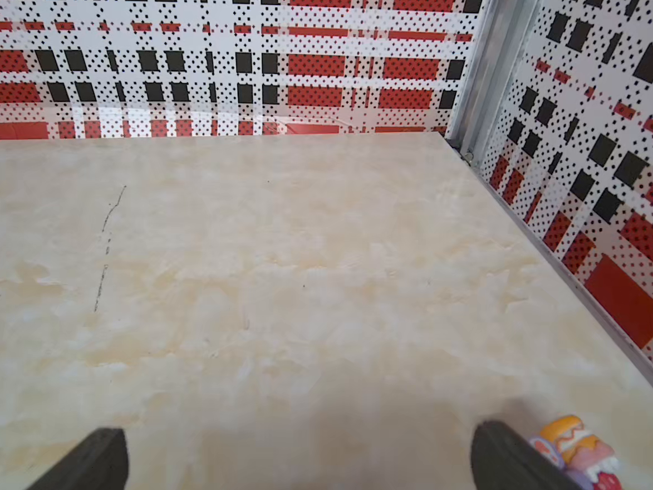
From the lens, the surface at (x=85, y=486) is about 0.08 meters away.
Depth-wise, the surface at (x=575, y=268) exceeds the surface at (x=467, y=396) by 0.16 meters.
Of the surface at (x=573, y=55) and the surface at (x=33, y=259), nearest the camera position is the surface at (x=33, y=259).
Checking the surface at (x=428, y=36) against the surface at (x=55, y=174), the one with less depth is the surface at (x=55, y=174).
